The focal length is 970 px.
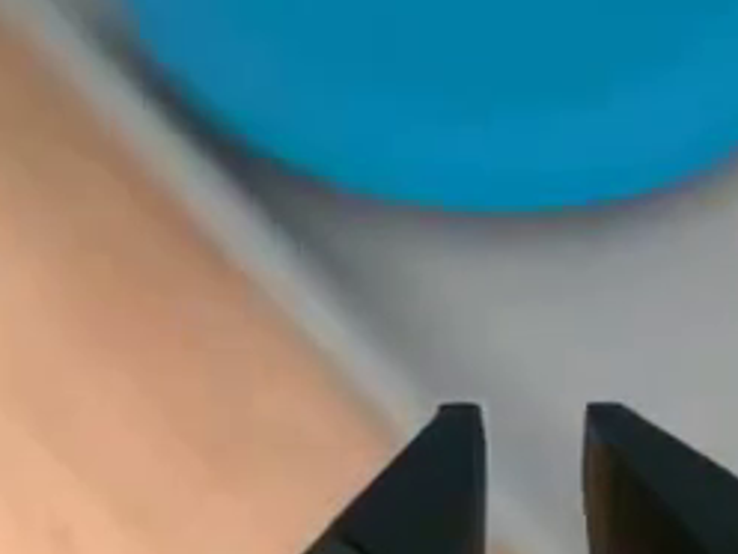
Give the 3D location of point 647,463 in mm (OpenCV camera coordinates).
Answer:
(27, 18, 92)

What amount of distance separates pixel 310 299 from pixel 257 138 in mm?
44

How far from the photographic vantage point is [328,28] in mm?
279

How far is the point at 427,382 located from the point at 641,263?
0.215ft

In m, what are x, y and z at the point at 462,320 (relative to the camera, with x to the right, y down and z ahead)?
(0.025, 0.012, 0.255)

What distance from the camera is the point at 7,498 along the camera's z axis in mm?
255

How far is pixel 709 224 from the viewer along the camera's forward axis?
257 millimetres

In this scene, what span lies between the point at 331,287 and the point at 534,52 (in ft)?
0.285

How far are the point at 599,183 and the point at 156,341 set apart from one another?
0.124 meters

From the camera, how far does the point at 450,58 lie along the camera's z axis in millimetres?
273

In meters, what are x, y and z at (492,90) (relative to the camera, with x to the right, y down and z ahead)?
(0.034, -0.051, 0.266)

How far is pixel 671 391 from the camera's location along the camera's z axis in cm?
24.5

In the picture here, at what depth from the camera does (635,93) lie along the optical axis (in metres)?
0.256

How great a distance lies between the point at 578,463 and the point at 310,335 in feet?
0.251

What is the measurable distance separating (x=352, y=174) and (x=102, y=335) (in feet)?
0.263

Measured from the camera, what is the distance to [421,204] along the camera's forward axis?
24.8 centimetres

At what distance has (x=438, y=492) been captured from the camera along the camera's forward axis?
86mm

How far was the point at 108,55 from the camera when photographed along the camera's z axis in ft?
0.934
